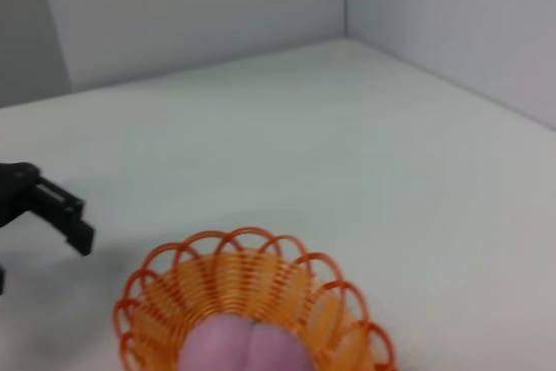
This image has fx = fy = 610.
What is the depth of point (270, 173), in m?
0.52
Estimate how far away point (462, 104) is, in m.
0.60
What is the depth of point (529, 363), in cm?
31.0
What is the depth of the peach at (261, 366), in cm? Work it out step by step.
Real size ≈ 6.2 cm
Opposite edges: (177, 366), (314, 366)
Size in the image = 314 − 177 = 137 px
Distance from the camera = focal length × real size / size in the image = 610 × 6.2 / 137 = 27.6 cm
